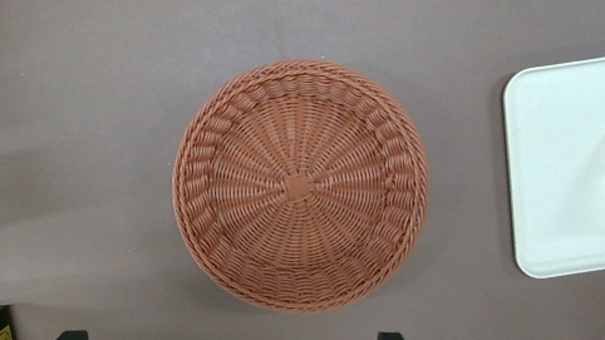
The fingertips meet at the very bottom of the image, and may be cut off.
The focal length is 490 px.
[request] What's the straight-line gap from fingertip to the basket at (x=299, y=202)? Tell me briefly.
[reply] 0.442 m.
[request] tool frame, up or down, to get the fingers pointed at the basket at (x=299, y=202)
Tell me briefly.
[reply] You'd move down.
